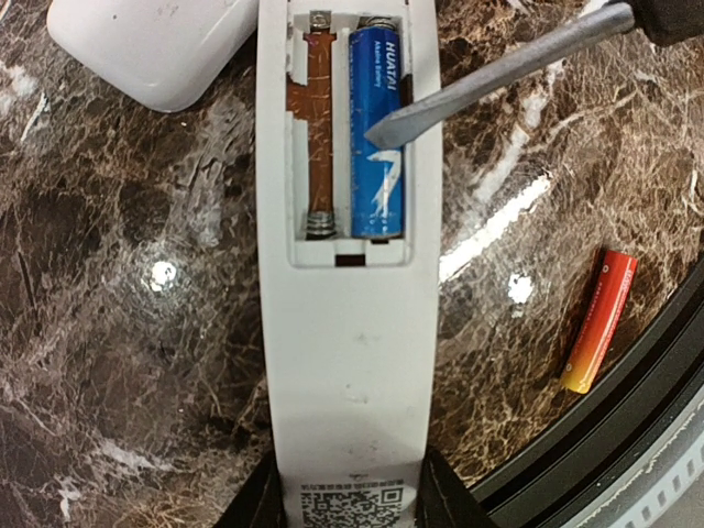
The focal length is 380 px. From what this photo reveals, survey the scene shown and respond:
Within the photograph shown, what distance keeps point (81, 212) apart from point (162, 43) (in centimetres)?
5.1

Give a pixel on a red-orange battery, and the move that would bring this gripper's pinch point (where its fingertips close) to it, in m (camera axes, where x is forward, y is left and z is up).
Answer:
(601,319), offset (-0.002, -0.071, 0.039)

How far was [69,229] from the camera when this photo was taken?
8.6cm

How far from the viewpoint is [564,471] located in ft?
0.353

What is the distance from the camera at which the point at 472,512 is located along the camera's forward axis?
6.0 centimetres

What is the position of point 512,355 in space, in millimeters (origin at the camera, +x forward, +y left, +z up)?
(99, -48, -26)

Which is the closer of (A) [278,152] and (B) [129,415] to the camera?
(A) [278,152]

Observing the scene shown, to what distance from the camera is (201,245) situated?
3.52 inches

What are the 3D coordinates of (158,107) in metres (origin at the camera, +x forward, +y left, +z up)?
(0.072, 0.041, 0.035)

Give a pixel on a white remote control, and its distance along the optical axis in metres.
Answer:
(347, 331), 0.073 metres

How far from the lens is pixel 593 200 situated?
0.304 feet

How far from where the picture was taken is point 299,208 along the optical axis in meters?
0.075

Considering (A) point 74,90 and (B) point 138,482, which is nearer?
(A) point 74,90

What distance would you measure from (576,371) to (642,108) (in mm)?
88

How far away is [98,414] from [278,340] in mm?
76

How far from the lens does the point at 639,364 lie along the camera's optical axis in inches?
4.05

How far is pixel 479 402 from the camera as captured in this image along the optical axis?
3.95 inches

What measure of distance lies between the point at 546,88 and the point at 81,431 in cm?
17.8
